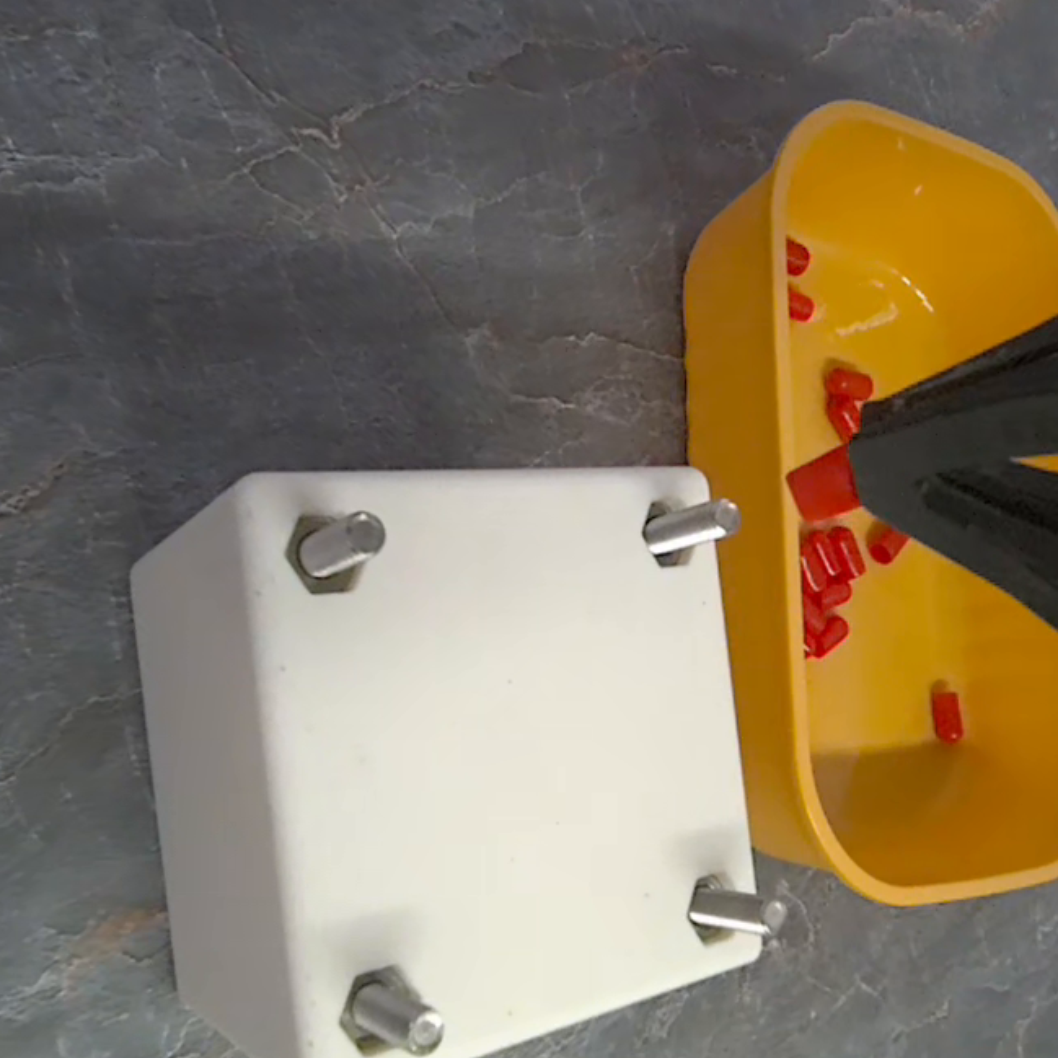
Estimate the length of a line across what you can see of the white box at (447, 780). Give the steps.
Actual size ≈ 10.6 cm
Edges: (411, 473), (480, 1055)
Size in pixels = √((480 - 411)² + (1055 - 473)²) = 586 px
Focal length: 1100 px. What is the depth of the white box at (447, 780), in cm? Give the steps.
Depth = focal length × actual size / size in pixels = 1100 × 10.6 / 586 = 19.9 cm
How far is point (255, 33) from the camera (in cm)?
31.3
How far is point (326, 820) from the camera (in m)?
0.196
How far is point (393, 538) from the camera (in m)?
0.207
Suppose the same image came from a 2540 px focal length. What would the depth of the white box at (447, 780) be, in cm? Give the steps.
Depth = focal length × actual size / size in pixels = 2540 × 10.6 / 586 = 45.9 cm
